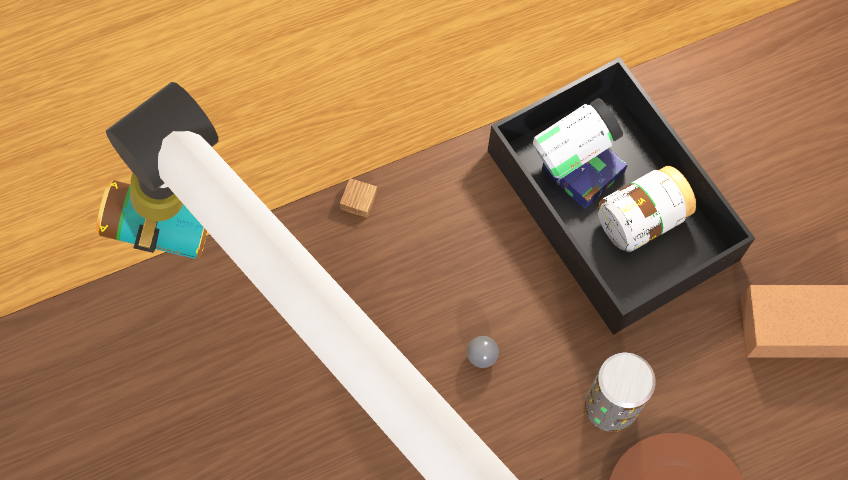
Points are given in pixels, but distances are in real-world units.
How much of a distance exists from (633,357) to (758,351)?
20.3 centimetres

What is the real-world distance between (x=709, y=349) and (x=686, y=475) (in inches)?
6.56

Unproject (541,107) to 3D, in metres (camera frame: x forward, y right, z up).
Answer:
(1.687, 0.153, 0.173)

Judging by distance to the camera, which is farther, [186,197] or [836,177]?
[836,177]

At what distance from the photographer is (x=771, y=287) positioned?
63.43 inches

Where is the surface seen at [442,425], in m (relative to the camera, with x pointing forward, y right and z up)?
(1.053, 0.015, -0.151)

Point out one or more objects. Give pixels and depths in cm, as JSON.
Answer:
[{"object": "block", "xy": [358, 197], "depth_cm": 167.8}, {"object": "jar", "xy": [646, 208], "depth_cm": 161.7}]

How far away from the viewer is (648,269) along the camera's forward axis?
5.467 ft

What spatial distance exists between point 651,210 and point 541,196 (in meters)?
0.138

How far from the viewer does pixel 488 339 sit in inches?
62.67

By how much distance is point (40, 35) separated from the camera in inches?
101.77

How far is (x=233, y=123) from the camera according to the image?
2.520 metres

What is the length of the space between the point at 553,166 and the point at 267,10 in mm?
1159

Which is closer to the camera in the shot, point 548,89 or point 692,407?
point 692,407

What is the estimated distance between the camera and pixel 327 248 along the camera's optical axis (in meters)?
1.671

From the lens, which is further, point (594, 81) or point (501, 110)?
point (501, 110)

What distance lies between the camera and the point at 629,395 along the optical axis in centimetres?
147.9

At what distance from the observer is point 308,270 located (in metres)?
1.137
